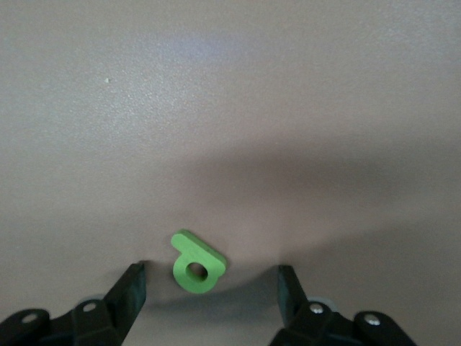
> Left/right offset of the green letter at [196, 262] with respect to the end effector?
Best guess: 9 mm left.
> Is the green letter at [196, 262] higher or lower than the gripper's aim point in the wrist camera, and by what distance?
I'd say 14 mm up.
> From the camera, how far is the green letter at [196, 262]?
Approximately 149 mm.
